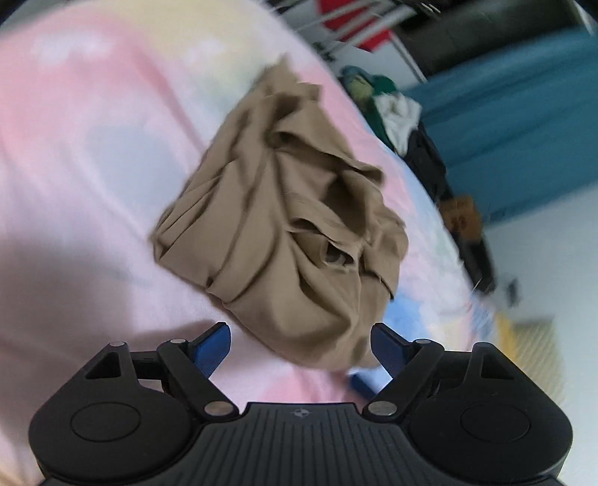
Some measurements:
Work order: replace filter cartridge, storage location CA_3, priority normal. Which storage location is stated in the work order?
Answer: The stated storage location is CA_3.
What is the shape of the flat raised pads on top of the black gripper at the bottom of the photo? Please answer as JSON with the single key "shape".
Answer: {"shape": "round"}
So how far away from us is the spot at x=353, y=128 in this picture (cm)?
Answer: 47.0
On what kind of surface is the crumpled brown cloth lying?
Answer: A pastel, multicoloured fabric surface
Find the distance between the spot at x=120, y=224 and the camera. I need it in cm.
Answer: 13.3
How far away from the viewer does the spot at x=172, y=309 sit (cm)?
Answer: 14.4
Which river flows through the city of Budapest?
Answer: The Danube flows through Budapest.
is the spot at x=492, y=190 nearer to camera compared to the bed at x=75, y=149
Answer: Nope.
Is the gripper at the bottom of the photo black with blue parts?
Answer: Yes, it is.
